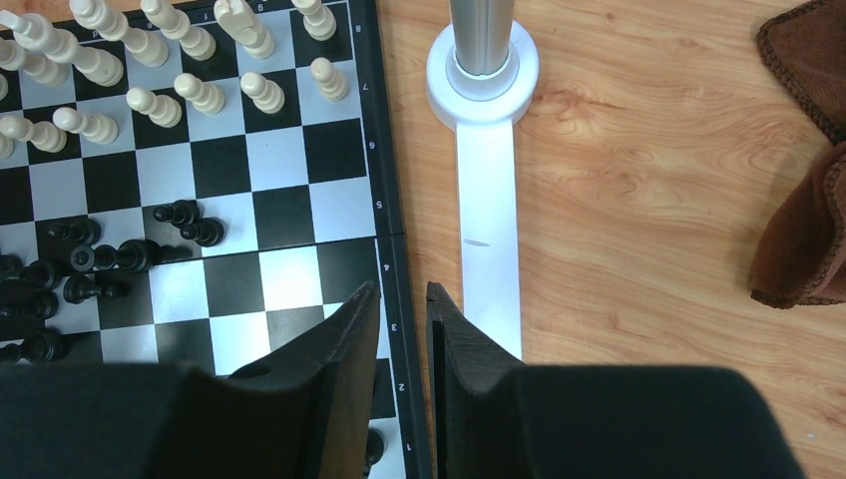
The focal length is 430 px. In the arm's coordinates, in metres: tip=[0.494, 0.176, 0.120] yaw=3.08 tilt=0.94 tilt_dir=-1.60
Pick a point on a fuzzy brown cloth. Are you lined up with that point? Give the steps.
Fuzzy brown cloth: pixel (797, 276)
Going straight down, the gripper lands at: (416, 284)
Offset right in the picture ≈ 0.185 m
Offset up in the picture ≈ 0.003 m
Picture right, in the arm's axes = (cos(yaw), sin(yaw)) = (cos(3.08), sin(3.08)) = (-0.998, 0.062)
Picture up, in the arm's axes = (-sin(yaw), cos(yaw)) = (-0.062, -0.998)
Move = offset right · picture right + offset up · picture up = 0.185 · (-0.998, 0.062) + 0.003 · (-0.062, -0.998) = (-0.185, 0.008) m
Goal = tip + move = (0.494, 0.176) + (-0.185, 0.008) = (0.309, 0.184) m
Distance to move = √((-0.185)² + 0.008²) = 0.185 m
Lined up (within 0.02 m)? 0.185 ≥ 0.02, so no
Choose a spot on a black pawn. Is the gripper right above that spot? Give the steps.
Black pawn: pixel (204, 232)
Going straight down, the gripper lands at: (416, 284)
Offset right in the picture ≈ -0.108 m
Offset up in the picture ≈ 0.027 m
Picture right, in the arm's axes = (cos(yaw), sin(yaw)) = (cos(3.08), sin(3.08)) = (-0.998, 0.062)
Picture up, in the arm's axes = (-sin(yaw), cos(yaw)) = (-0.062, -0.998)
Move = offset right · picture right + offset up · picture up = -0.108 · (-0.998, 0.062) + 0.027 · (-0.062, -0.998) = (0.106, -0.034) m
Goal = tip + move = (0.494, 0.176) + (0.106, -0.034) = (0.600, 0.142) m
Distance to move = √(0.106² + (-0.034)²) = 0.111 m
Lined up (within 0.02 m)? 0.111 ≥ 0.02, so no
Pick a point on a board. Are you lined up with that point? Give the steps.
Board: pixel (286, 174)
Going straight down, the gripper lands at: (416, 284)
Offset right in the picture ≈ -0.070 m
Offset up in the picture ≈ 0.059 m
Picture right, in the arm's axes = (cos(yaw), sin(yaw)) = (cos(3.08), sin(3.08)) = (-0.998, 0.062)
Picture up, in the arm's axes = (-sin(yaw), cos(yaw)) = (-0.062, -0.998)
Move = offset right · picture right + offset up · picture up = -0.070 · (-0.998, 0.062) + 0.059 · (-0.062, -0.998) = (0.066, -0.063) m
Goal = tip + move = (0.494, 0.176) + (0.066, -0.063) = (0.560, 0.113) m
Distance to move = √(0.066² + (-0.063)²) = 0.091 m
Lined up (within 0.02 m)? 0.091 ≥ 0.02, so no
